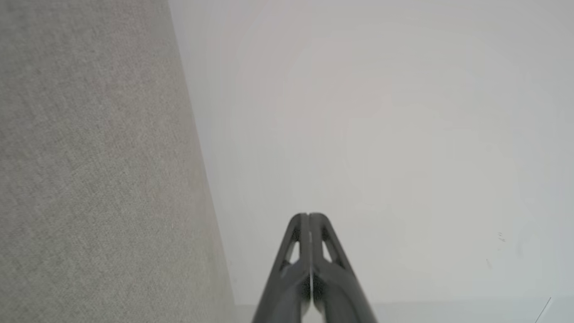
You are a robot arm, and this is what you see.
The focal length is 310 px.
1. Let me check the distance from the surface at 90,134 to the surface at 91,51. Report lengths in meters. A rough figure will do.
Roughly 0.06 meters
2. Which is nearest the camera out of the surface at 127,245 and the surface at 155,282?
The surface at 127,245
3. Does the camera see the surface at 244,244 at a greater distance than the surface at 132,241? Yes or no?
Yes
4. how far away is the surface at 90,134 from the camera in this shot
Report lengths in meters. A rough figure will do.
Roughly 0.21 meters
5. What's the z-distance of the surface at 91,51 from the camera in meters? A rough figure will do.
Roughly 0.22 meters
